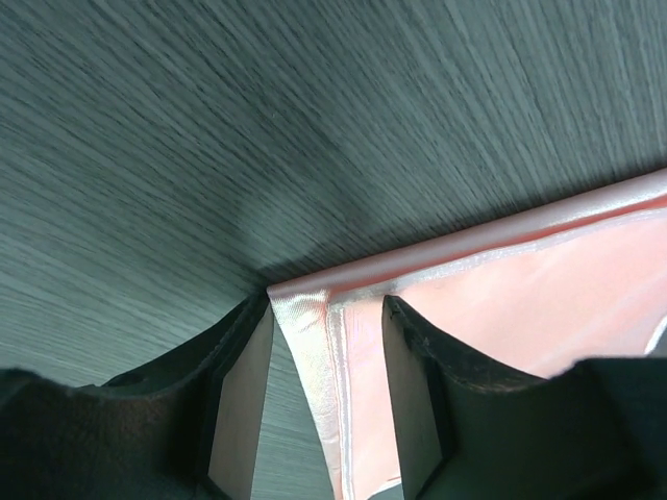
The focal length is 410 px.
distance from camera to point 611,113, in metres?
0.145 m.
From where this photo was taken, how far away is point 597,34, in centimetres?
Looks like 12.4 cm.
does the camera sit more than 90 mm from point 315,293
yes
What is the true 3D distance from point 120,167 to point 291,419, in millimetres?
Best guess: 155 mm.
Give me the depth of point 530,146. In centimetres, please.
Estimated at 14.3 cm.
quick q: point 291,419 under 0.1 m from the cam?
no
